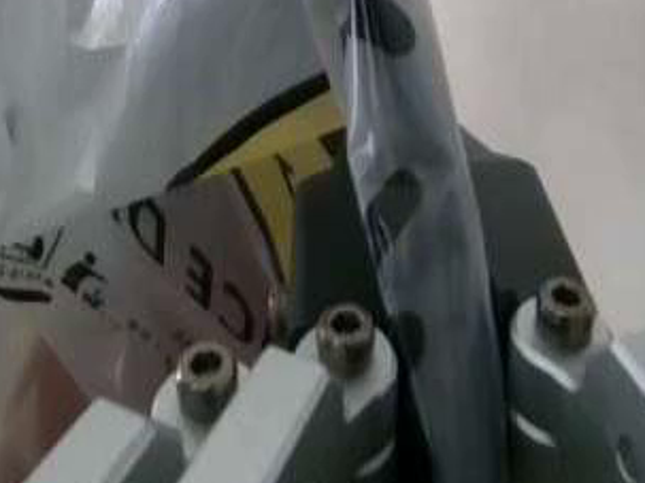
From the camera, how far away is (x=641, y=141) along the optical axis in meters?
0.52

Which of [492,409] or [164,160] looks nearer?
[492,409]

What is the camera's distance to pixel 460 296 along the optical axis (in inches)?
3.69

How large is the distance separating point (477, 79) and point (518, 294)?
0.56 metres

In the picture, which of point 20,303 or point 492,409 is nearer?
point 492,409

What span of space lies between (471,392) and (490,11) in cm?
53.2

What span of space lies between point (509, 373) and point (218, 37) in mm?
63

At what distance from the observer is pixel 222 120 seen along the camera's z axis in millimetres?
127

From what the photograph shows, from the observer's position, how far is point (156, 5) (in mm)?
120

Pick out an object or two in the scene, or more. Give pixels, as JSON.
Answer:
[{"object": "bag", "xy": [384, 120]}]

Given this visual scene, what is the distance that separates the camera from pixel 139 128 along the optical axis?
0.427ft

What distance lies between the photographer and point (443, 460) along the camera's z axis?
0.308 feet

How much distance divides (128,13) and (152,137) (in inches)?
0.71

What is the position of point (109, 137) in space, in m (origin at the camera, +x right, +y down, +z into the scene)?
(-0.041, -0.015, 0.132)

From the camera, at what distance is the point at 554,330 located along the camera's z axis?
0.299ft

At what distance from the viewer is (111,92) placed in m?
0.13

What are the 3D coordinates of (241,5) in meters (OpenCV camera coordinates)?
(-0.014, -0.030, 0.113)
